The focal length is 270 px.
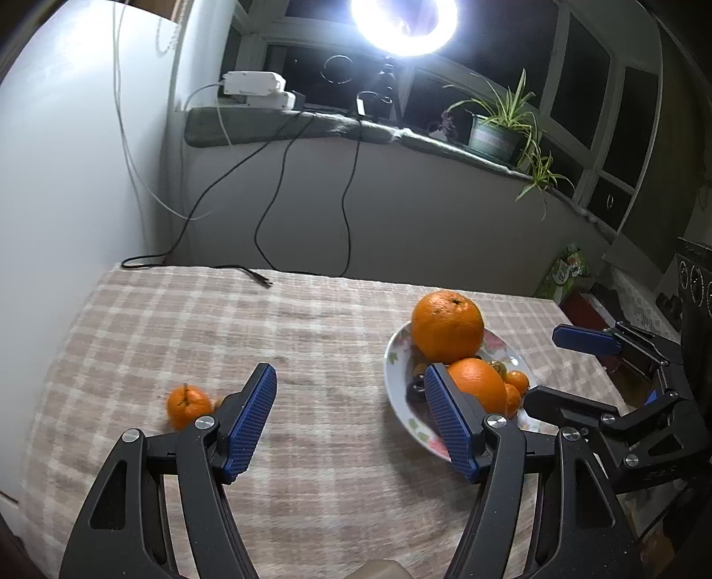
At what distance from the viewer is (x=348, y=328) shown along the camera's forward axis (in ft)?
0.987

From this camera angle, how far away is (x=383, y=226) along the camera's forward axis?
0.620m

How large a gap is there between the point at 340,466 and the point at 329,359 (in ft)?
0.353

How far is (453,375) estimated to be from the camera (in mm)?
204

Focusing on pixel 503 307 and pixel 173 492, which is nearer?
pixel 173 492

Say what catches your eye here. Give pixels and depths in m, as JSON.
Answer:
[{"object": "potted plant", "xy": [494, 138], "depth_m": 0.555}, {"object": "plug", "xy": [262, 279], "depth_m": 0.328}, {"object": "green box", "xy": [565, 270], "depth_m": 0.740}, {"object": "plate", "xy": [394, 356], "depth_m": 0.243}]

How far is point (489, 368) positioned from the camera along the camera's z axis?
20.2cm

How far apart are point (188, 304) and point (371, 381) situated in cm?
21.6

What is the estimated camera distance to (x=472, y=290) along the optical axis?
2.654 ft

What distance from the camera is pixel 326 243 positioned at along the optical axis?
625mm

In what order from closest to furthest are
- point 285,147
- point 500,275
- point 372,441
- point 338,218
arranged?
point 372,441 < point 285,147 < point 338,218 < point 500,275

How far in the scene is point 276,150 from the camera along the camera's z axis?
46.5 centimetres

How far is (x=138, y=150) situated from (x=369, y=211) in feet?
1.618

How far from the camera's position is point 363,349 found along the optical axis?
283 mm

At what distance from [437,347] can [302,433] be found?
0.136m

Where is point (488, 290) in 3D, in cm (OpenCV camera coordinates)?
(45.3, -1.8, 82.4)

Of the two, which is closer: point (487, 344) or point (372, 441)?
point (372, 441)

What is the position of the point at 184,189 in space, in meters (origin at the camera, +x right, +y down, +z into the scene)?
(-0.356, -0.227, 0.476)
